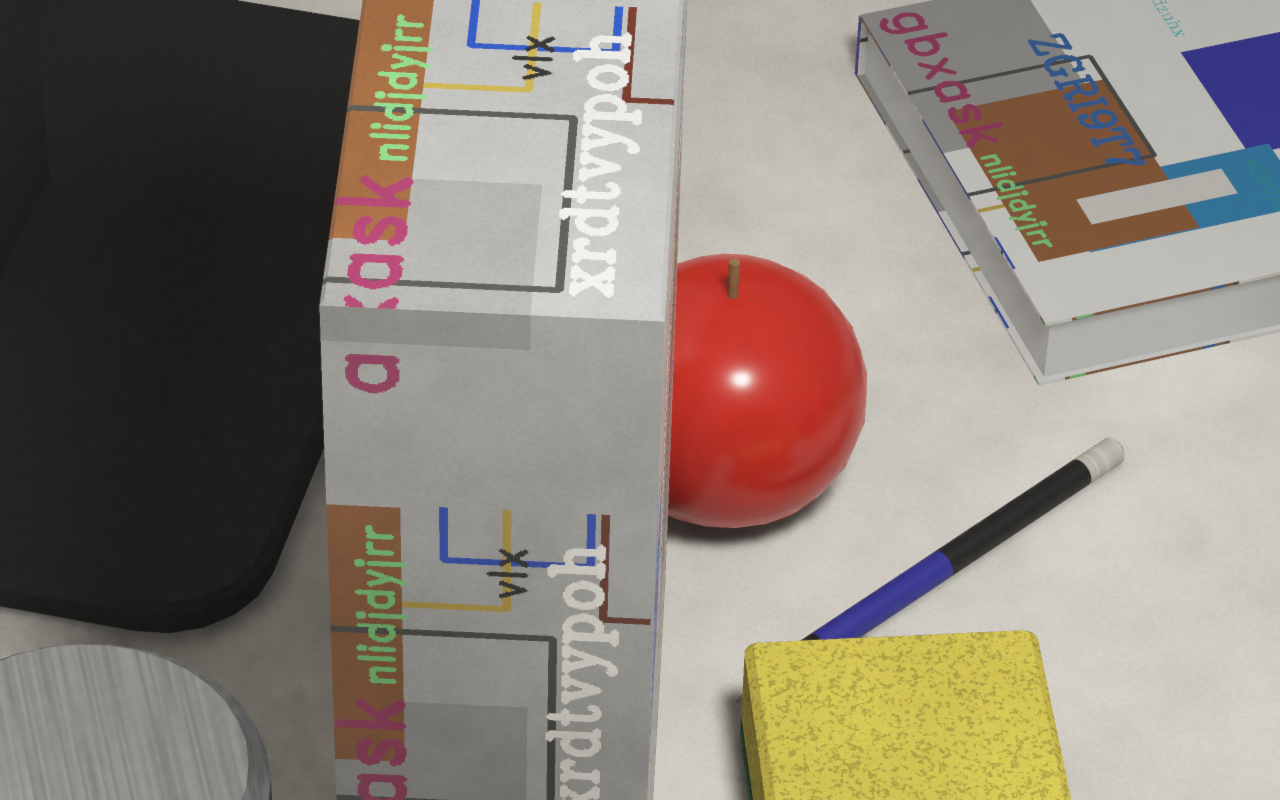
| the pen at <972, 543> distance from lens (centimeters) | 106.1 |
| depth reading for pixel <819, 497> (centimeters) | 108.0 |
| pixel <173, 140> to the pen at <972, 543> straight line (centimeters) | 23.8 |
